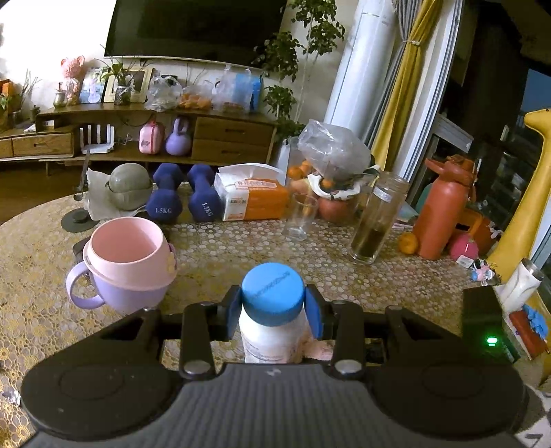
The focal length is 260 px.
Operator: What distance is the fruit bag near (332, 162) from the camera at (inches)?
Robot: 18.9 in
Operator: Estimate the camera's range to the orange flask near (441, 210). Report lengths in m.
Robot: 0.511 m
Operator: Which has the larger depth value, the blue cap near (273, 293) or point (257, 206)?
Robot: Point (257, 206)
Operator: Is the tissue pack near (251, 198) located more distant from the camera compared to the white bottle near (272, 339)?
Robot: Yes
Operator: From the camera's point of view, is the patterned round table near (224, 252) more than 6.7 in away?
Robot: Yes
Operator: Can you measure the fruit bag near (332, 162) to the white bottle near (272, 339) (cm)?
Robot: 40.5 cm
